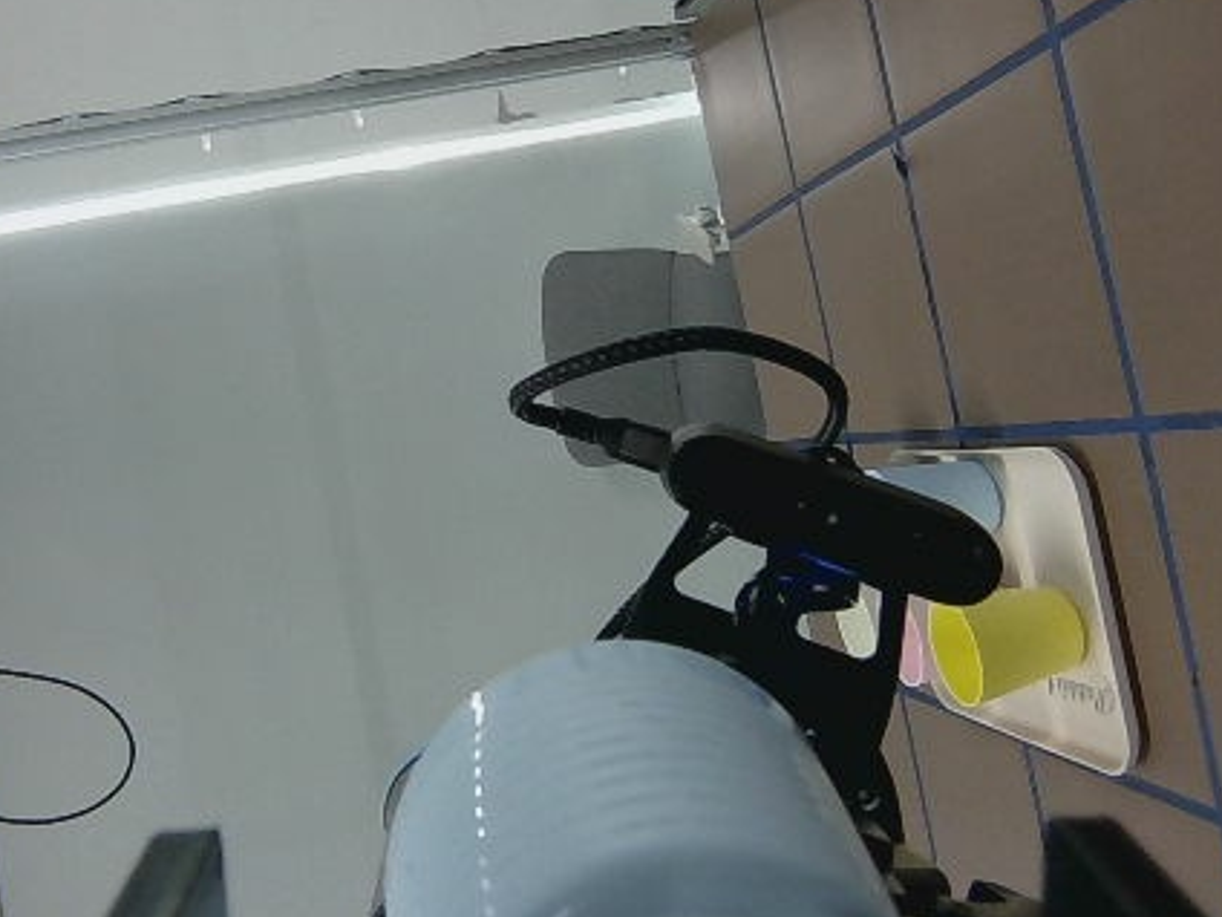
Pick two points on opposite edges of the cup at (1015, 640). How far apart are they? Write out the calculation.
Actual span ≈ 10.5 cm
Opposite edges: (936, 658), (1085, 626)
Span in the image = √((1085 - 936)² + (658 - 626)²) = 152 px
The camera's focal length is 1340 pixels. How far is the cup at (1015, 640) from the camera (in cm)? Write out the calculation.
Depth = focal length · actual span / span in the image = 1340 · 10.5 / 152 = 92.6 cm
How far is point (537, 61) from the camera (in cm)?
159.1
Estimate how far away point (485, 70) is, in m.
1.591
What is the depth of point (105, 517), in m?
2.233
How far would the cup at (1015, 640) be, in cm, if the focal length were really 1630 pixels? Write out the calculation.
Depth = focal length · actual span / span in the image = 1630 · 10.5 / 152 = 112.6 cm
